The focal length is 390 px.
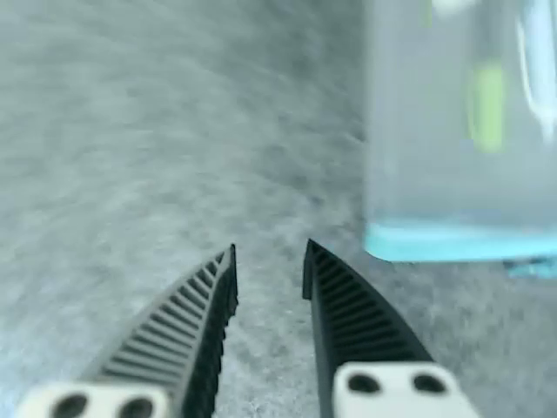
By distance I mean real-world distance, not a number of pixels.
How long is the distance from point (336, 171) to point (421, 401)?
15.8 cm

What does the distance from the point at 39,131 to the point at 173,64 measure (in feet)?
0.277

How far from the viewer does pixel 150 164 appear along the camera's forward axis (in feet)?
0.724

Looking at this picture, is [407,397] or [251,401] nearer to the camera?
[407,397]

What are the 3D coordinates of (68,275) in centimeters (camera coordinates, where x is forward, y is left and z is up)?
(23.9, 12.7, -3.9)

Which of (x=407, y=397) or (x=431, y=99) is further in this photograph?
(x=431, y=99)

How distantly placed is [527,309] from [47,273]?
29.0cm

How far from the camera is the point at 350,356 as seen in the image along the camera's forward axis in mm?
87

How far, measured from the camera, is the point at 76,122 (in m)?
0.216

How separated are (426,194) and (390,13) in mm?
97

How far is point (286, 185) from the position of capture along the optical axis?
8.73 inches

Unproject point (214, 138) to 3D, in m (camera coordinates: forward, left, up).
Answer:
(0.216, 0.035, 0.040)

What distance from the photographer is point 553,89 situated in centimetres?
20.4

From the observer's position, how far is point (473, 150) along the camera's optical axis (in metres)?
0.214

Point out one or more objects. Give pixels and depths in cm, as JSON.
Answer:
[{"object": "pouch", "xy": [452, 174], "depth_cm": 21.8}]

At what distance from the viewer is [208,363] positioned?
93mm

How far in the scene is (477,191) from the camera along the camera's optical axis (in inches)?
8.65
